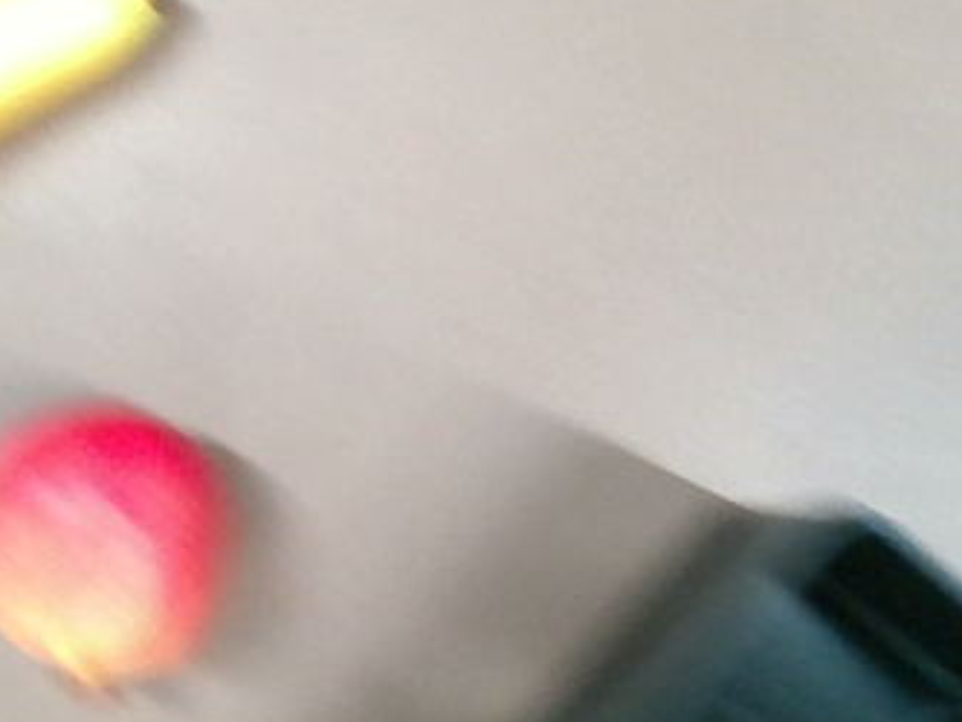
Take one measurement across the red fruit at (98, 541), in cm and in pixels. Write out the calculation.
True size ≈ 7.6 cm
Edge pixels: (31, 654), (169, 423)
Size in the image = √((169 − 31)² + (654 − 423)²) = 269 px
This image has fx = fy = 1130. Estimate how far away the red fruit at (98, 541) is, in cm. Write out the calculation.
Depth = focal length × true size / size in the image = 1130 × 7.6 / 269 = 31.9 cm
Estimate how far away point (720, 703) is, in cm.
35.7
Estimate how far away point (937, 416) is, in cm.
35.2
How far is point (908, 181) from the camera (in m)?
0.35
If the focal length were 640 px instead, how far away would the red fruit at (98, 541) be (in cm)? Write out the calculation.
Depth = focal length × true size / size in the image = 640 × 7.6 / 269 = 18.1 cm
